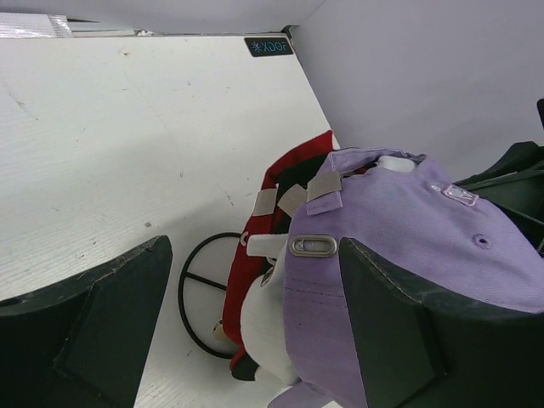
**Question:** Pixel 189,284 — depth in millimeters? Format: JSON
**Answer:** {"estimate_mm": 365}

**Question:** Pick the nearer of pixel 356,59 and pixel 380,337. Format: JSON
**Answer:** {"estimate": "pixel 380,337"}

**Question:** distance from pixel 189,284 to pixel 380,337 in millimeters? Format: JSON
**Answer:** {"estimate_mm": 298}

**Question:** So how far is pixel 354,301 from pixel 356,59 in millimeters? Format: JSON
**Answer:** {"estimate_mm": 573}

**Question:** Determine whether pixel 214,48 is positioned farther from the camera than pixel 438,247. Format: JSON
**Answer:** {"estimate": true}

